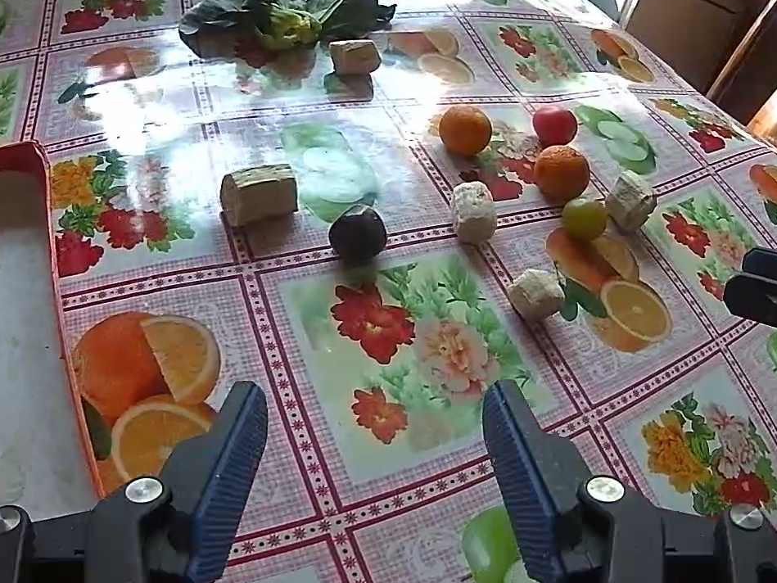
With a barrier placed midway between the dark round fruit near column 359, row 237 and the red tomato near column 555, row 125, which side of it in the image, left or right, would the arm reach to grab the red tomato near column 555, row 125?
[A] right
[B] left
A
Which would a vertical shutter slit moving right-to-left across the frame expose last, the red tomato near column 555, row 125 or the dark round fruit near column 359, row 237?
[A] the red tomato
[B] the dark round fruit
B
